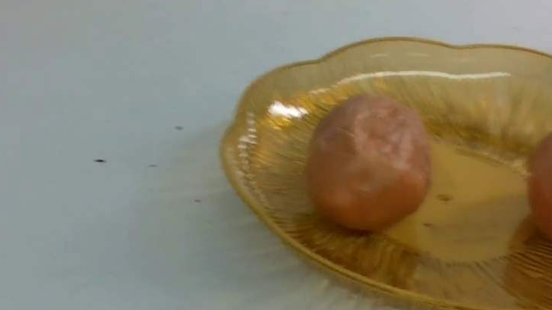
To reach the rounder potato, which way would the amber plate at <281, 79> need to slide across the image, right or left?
right
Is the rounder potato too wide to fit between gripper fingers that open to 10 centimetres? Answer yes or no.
no
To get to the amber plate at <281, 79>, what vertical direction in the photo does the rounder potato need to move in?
up
